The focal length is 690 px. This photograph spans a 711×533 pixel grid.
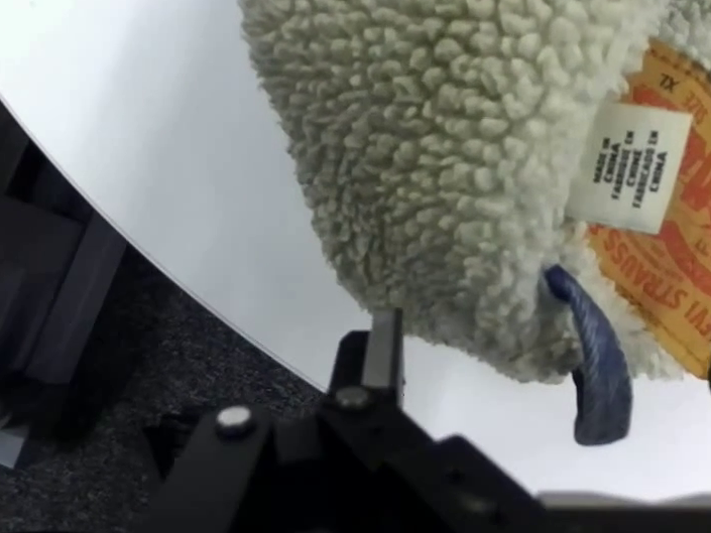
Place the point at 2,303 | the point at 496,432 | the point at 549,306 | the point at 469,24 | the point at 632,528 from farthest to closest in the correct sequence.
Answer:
the point at 2,303, the point at 496,432, the point at 549,306, the point at 469,24, the point at 632,528

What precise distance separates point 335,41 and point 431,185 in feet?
0.117

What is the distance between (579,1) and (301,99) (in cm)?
6.2

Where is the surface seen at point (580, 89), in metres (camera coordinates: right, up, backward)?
(0.042, 0.033, -0.125)

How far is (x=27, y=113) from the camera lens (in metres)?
0.307

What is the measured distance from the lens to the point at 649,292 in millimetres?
183

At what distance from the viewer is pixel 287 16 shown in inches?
5.82

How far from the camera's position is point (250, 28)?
0.155 m

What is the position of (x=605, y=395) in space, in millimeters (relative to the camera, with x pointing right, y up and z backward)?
(52, -27, -140)

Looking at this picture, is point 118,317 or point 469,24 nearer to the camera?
point 469,24

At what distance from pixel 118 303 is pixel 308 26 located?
3.301 feet

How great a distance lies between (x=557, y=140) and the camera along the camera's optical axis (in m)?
0.129

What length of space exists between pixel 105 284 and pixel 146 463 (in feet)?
0.878

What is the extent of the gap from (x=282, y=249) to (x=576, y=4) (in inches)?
6.74

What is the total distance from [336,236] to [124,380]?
0.971 metres

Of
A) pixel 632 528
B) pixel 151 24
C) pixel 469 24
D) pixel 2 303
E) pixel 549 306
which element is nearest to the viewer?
pixel 632 528

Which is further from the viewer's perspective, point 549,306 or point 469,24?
point 549,306

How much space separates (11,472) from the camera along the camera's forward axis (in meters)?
1.077

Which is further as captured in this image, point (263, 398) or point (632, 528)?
point (263, 398)

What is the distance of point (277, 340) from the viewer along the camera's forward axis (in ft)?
0.876

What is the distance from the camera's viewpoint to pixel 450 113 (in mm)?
135

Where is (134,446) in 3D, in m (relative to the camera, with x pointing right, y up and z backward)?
(-0.318, -0.263, -1.048)

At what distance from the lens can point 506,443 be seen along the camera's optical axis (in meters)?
0.245
